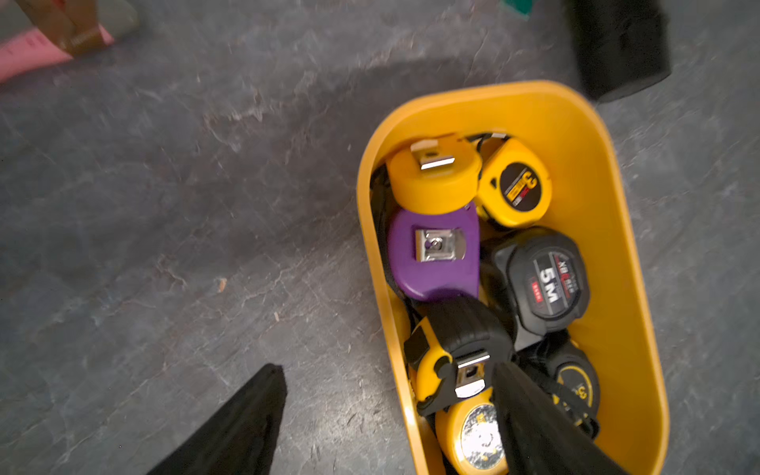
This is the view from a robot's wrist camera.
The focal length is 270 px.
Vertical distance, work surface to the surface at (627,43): 39 mm
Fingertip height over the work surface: 97 mm
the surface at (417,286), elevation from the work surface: 28 mm
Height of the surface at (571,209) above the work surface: 37 mm
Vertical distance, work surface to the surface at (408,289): 28 mm
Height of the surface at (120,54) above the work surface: 0 mm
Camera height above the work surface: 192 mm
